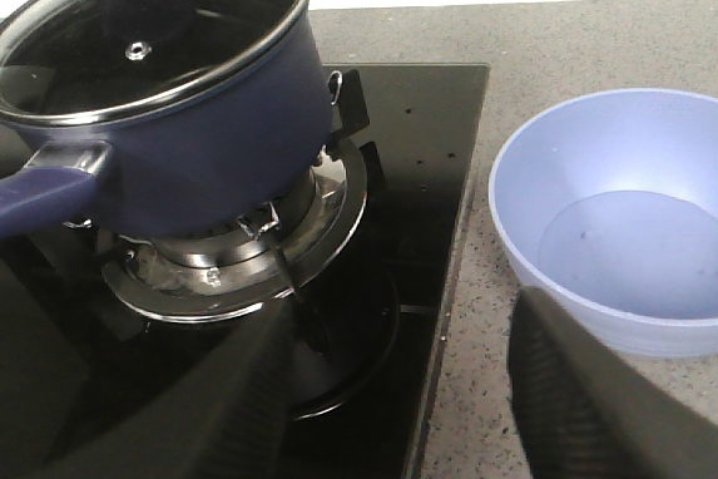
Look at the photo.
Which is closest to the pincers, the light blue bowl seen at (647, 206) or the pot seen at (166, 90)?
pot
